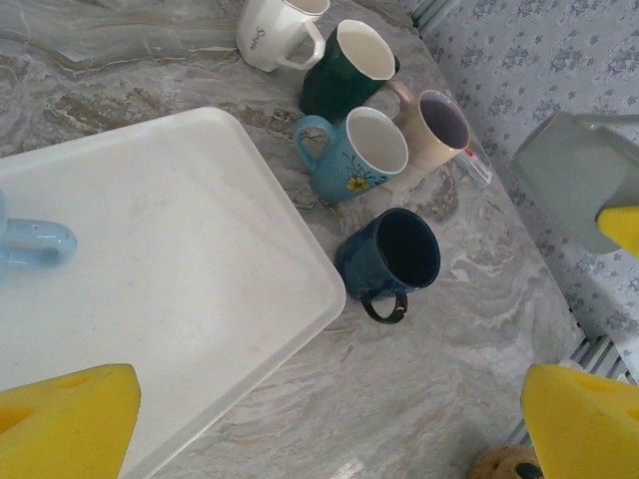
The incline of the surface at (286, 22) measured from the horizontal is 87 deg.
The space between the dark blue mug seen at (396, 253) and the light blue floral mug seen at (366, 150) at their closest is 1.1 in.
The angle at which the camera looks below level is 52 deg.
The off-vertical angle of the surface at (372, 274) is 5 deg.
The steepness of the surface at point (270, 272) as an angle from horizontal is 1 deg.
